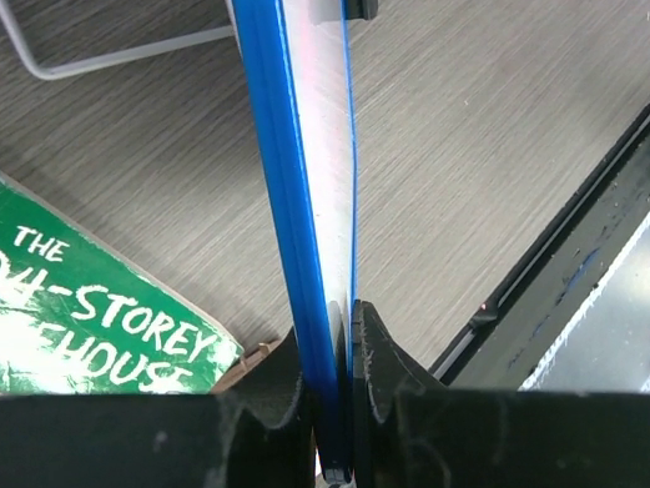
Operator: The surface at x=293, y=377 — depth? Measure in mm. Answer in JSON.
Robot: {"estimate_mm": 89}
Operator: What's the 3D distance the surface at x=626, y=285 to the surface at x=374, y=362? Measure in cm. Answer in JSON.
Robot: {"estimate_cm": 66}
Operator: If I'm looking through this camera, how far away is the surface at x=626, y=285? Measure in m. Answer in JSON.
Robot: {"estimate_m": 0.63}
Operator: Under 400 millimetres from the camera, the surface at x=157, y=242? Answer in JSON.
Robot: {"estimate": true}
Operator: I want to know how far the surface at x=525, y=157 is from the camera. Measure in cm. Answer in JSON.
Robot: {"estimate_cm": 41}
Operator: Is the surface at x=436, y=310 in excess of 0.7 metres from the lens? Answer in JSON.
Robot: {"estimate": false}
